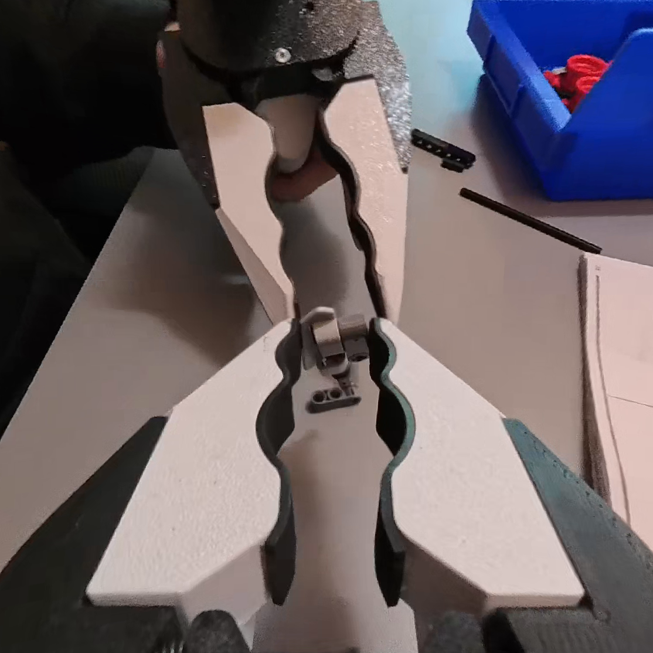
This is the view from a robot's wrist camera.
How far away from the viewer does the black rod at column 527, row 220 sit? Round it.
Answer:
The depth is 0.30 meters.
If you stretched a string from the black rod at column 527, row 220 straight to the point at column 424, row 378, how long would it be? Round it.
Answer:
I get 0.24 meters.
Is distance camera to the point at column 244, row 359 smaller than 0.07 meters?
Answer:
No
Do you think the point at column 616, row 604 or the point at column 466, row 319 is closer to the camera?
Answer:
The point at column 616, row 604 is closest.
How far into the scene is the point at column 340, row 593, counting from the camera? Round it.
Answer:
I'd estimate 0.17 meters.
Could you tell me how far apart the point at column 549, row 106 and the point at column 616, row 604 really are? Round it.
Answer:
About 0.30 meters apart.
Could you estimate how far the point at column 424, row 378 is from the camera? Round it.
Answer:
0.10 meters or so.
